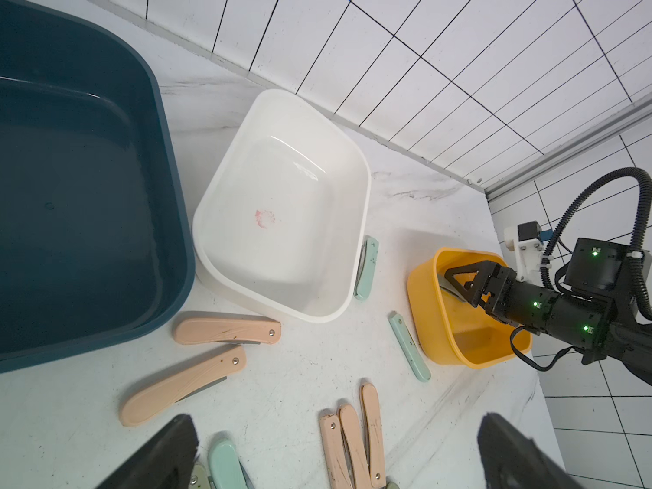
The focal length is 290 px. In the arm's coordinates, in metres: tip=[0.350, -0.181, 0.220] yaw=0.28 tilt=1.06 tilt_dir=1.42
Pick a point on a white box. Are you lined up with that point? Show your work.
White box: at (331, 252)
Going straight down, the gripper lands at: (187, 418)
Error right in the image: about 0.134 m
Error up in the image: about 0.175 m
Image right, in the arm's axes = (cos(yaw), sin(yaw)) = (cos(0.28), sin(0.28)) = (0.961, 0.276)
Image up, in the arm's axes = (-sin(yaw), cos(yaw)) = (-0.276, 0.961)
Move = error right * image right + error up * image up = 0.134 * (0.961, 0.276) + 0.175 * (-0.276, 0.961) = (0.080, 0.205) m
Goal = tip + move = (0.350, -0.181) + (0.080, 0.205) = (0.430, 0.024) m
Length of the move = sqrt(0.080^2 + 0.205^2) = 0.220 m
Lined up (within 0.02 m)? 0.220 >= 0.02, so no
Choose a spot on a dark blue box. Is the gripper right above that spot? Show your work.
Dark blue box: at (170, 180)
Going straight down, the gripper lands at: (187, 418)
Error right in the image: about -0.058 m
Error up in the image: about 0.161 m
Image right, in the arm's axes = (cos(yaw), sin(yaw)) = (cos(0.28), sin(0.28)) = (0.961, 0.276)
Image up, in the arm's axes = (-sin(yaw), cos(yaw)) = (-0.276, 0.961)
Move = error right * image right + error up * image up = -0.058 * (0.961, 0.276) + 0.161 * (-0.276, 0.961) = (-0.100, 0.139) m
Goal = tip + move = (0.350, -0.181) + (-0.100, 0.139) = (0.250, -0.042) m
Length of the move = sqrt((-0.100)^2 + 0.139^2) = 0.171 m
Lined up (within 0.02 m)? 0.171 >= 0.02, so no
